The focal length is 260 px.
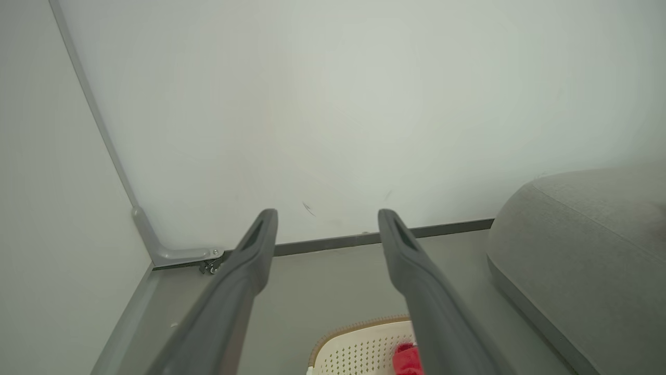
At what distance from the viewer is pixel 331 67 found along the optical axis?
26.34 inches

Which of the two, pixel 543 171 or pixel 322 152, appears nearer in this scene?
pixel 322 152

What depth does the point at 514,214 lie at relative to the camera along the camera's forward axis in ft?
2.051

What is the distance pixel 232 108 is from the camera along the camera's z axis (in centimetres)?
68.2

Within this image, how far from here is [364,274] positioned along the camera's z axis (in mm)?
837

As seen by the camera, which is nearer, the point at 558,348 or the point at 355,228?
the point at 558,348

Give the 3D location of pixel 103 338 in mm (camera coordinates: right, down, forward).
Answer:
(-519, 318, 539)

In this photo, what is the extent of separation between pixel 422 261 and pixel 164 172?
847 mm

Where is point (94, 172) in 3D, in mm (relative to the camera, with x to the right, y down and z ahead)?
(-594, -66, 603)

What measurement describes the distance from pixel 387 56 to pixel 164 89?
0.596m

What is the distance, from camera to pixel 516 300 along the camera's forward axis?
2.145 feet

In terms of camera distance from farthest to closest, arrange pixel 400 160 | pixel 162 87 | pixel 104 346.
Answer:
pixel 400 160 > pixel 162 87 > pixel 104 346

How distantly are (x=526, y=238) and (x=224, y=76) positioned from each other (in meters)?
0.853

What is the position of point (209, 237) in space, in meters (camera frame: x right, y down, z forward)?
(-0.422, 0.134, 0.855)

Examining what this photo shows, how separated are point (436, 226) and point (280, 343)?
68.9 cm

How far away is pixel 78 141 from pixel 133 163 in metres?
0.150

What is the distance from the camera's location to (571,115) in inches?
32.58

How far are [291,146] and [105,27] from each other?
523 millimetres

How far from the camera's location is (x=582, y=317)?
462 millimetres

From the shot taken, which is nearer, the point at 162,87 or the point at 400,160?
the point at 162,87

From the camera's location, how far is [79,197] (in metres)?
0.542

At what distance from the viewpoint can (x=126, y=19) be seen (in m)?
0.560

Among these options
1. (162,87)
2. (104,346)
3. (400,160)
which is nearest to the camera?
(104,346)
